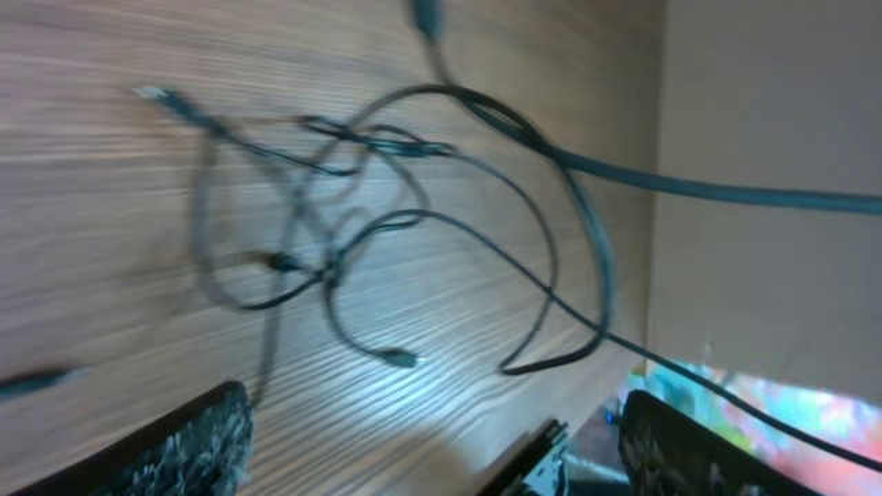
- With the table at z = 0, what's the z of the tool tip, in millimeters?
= 184
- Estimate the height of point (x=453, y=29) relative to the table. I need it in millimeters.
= 0
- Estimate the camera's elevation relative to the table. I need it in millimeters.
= 243
